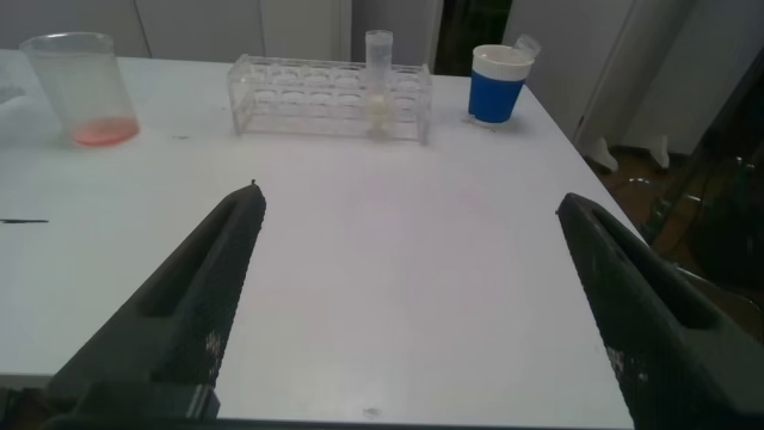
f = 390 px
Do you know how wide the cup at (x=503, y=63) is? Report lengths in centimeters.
6.5 centimeters wide.

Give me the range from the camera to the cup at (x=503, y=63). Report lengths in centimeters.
Roughly 47.5 centimeters from the viewpoint.

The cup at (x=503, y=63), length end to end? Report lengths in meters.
0.100 meters.

